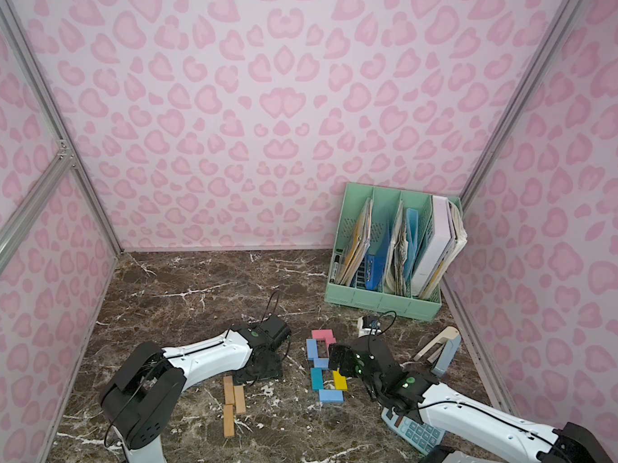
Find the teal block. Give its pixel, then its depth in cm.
(316, 374), 92.0 cm
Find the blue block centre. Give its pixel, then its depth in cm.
(325, 395), 88.0 cm
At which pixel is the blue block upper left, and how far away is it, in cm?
(312, 343), 97.7 cm
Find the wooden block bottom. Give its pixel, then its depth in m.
(229, 416), 0.852 m
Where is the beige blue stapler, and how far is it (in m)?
(442, 357), 0.923 m
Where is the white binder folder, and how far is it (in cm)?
(439, 239), 89.8 cm
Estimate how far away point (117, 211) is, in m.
1.152
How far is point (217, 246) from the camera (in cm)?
126.7
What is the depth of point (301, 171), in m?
1.045
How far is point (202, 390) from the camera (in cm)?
90.4
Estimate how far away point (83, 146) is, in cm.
96.1
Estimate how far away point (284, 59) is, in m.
0.823
